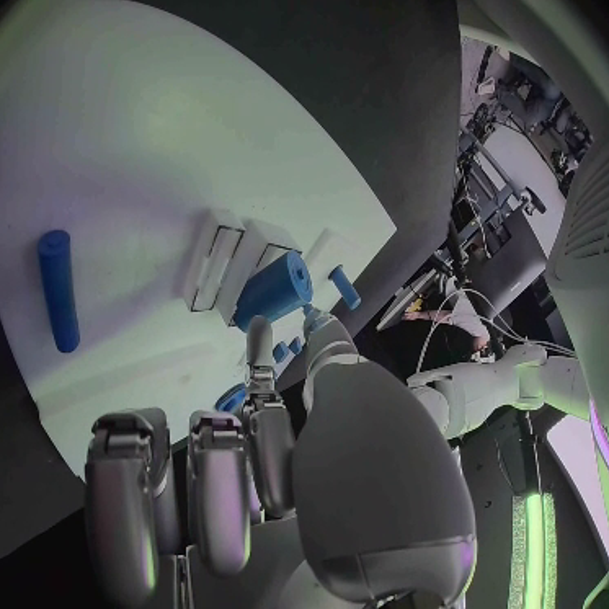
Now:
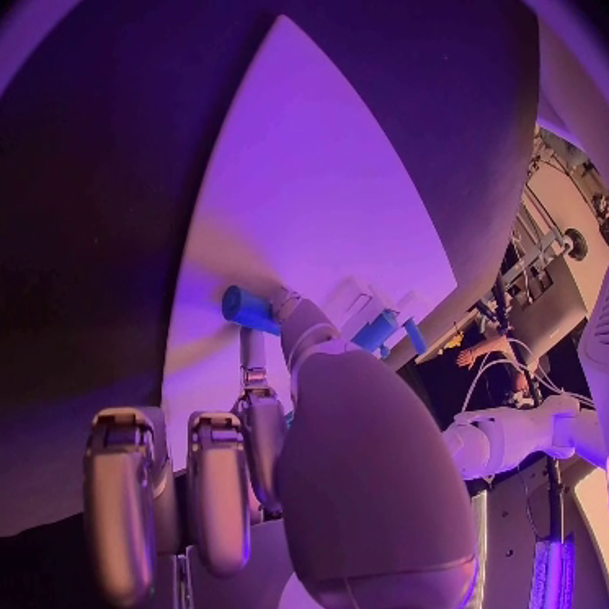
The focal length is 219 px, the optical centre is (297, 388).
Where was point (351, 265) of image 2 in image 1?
[203, 194]
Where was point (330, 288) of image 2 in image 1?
[184, 230]
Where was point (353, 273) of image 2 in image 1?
[212, 205]
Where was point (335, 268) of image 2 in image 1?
[177, 202]
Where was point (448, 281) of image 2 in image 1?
[381, 222]
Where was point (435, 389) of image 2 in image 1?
[398, 354]
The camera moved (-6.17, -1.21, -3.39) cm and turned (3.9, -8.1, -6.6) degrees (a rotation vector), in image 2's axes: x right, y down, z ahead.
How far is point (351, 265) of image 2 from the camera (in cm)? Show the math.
In image 1: (203, 194)
Lens distortion: too large to triangulate
Depth ≈ 13.4 cm
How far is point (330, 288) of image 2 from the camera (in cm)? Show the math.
In image 1: (184, 230)
Lens distortion: too large to triangulate
Depth ≈ 14.4 cm
